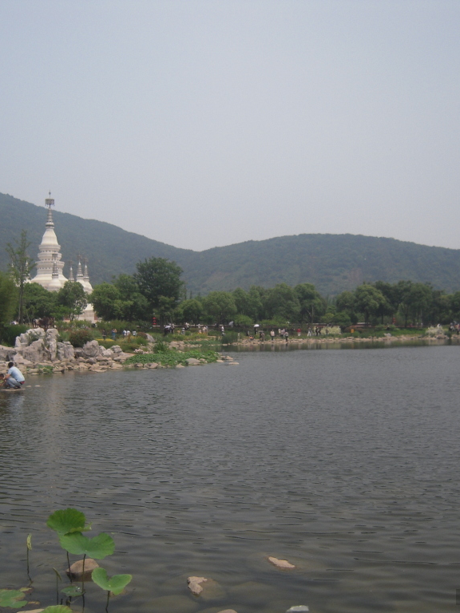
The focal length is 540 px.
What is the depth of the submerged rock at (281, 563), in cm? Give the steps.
Edges: (267, 559), (295, 566)
Physical size ≈ 32.8 cm
Size in the image = √((295 - 267)² + (566 - 559)²) = 29 px
Distance = focal length × physical size / size in the image = 540 × 32.8 / 29 = 610.8 cm
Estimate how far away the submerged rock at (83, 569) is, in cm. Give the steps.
Edges: (69, 566), (99, 566)
Physical size ≈ 32.3 cm
Size in the image = 99 - 69 = 30 px
Distance = focal length × physical size / size in the image = 540 × 32.3 / 30 = 581.4 cm
